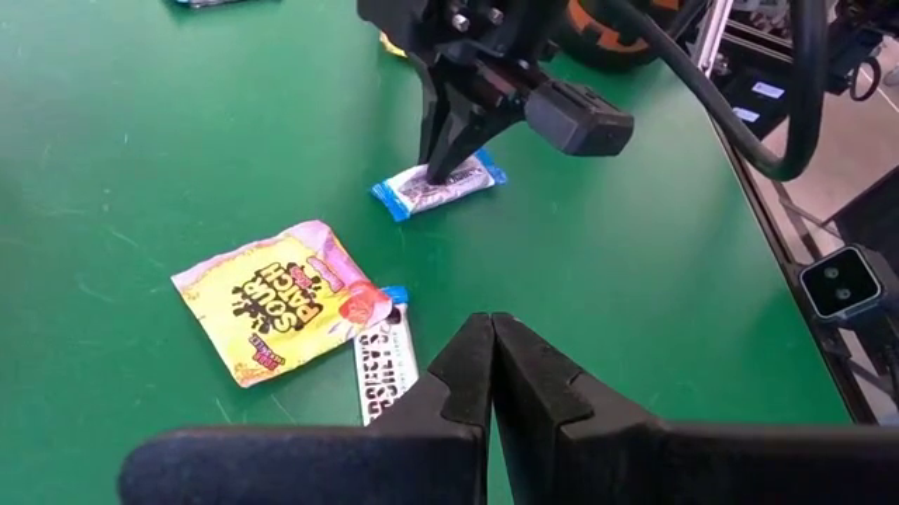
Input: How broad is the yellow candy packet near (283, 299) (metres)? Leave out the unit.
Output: 0.076
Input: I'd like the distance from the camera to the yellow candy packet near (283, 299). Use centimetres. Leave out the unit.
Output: 21.8
